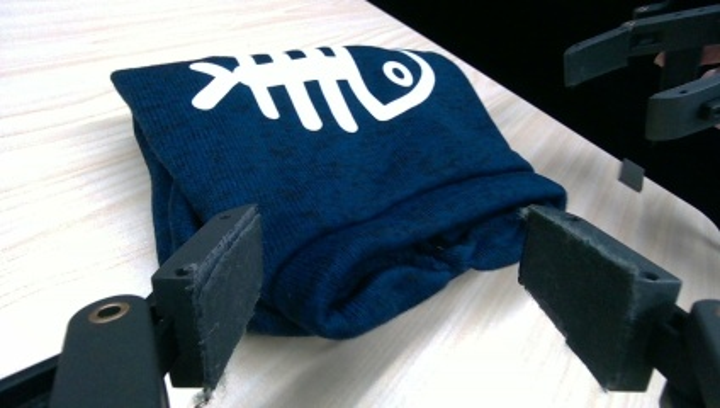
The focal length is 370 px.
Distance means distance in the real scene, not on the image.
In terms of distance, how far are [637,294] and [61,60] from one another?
0.300m

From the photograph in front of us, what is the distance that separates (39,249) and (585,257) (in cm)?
18.9

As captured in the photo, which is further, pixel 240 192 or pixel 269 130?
pixel 269 130

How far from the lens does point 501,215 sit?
0.180 metres

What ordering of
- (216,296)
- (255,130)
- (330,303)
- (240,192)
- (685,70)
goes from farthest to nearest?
(685,70), (255,130), (240,192), (330,303), (216,296)

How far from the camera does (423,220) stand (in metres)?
0.152

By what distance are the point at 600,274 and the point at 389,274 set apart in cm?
8.3

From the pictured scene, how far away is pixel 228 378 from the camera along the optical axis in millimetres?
136

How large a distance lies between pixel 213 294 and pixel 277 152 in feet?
0.335

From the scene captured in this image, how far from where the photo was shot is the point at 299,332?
0.137 m

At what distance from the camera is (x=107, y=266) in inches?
5.92

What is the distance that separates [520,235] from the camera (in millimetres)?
180

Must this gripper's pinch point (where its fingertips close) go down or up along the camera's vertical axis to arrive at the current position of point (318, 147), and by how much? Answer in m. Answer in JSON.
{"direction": "up", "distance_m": 0.034}

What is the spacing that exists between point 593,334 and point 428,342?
0.347ft

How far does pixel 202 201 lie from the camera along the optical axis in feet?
0.441

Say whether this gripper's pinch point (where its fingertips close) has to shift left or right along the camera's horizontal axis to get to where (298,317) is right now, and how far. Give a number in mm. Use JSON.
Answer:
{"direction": "left", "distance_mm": 30}

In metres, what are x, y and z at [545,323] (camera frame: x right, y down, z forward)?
(0.099, 0.064, 0.195)

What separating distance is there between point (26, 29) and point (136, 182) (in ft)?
0.502

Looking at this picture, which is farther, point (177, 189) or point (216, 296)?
point (177, 189)

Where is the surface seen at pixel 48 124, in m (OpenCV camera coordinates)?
(-0.161, -0.041, 0.189)

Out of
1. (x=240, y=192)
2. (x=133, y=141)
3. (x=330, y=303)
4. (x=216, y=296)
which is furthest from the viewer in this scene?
(x=133, y=141)

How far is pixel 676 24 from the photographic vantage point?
21.5cm

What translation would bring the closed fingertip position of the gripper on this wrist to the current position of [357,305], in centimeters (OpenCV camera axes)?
(-1.1, 2.8, 1.5)

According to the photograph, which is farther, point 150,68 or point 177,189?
point 150,68

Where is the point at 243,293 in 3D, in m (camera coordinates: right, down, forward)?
(-0.026, 0.020, 0.081)

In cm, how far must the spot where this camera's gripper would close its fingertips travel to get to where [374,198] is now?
5.5

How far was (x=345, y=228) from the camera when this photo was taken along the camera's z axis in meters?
0.149
